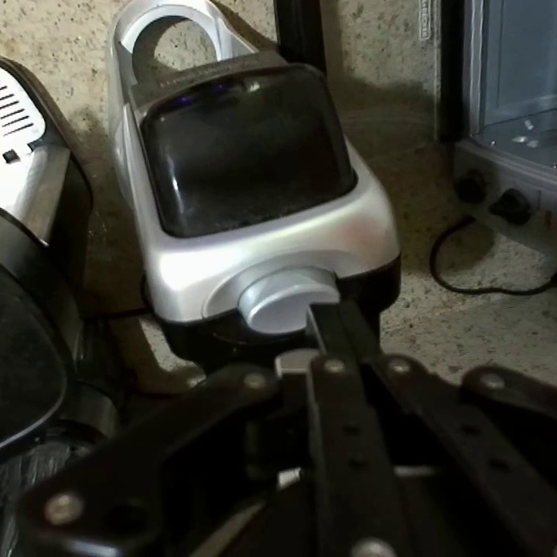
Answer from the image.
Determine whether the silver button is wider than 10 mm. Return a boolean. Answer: True
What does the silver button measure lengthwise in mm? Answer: 38
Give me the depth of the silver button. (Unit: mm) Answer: 219
